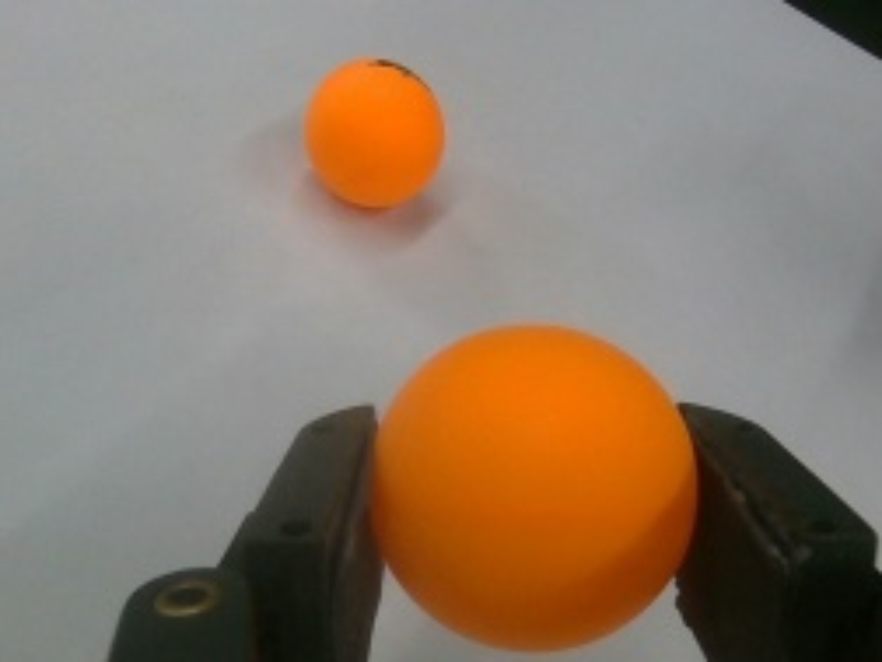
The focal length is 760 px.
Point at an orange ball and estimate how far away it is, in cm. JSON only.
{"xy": [537, 471], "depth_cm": 7.0}
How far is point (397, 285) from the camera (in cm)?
21.7
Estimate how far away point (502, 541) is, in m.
0.071
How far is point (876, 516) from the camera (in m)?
0.220
